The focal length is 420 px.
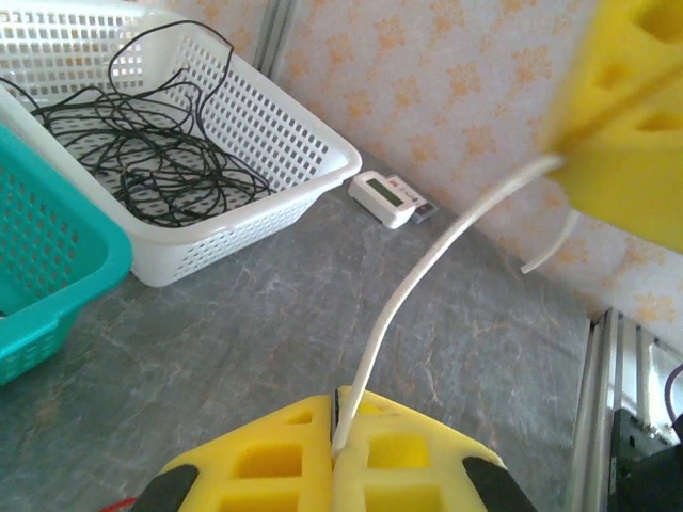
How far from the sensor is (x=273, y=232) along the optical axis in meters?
0.453

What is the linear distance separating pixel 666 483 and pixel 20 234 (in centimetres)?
55.3

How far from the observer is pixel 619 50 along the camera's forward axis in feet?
0.248

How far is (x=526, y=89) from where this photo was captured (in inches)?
23.21

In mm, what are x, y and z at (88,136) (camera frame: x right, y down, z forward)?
(-267, -130, 448)

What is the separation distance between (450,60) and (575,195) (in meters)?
0.626

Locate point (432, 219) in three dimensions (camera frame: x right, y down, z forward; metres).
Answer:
(0.143, -0.056, 0.622)

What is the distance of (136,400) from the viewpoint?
0.959ft

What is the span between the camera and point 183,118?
53.1cm

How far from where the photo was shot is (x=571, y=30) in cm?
53.5

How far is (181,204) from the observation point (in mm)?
432

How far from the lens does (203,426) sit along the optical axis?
0.297m

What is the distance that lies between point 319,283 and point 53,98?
360 mm

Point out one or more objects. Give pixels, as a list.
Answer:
- white strand (427, 267)

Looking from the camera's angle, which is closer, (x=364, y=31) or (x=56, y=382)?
(x=56, y=382)

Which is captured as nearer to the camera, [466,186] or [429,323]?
[429,323]

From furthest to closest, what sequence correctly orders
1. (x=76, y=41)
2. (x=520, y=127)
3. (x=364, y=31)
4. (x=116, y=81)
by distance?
1. (x=364, y=31)
2. (x=520, y=127)
3. (x=116, y=81)
4. (x=76, y=41)

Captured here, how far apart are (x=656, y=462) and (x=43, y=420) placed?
49.6 centimetres
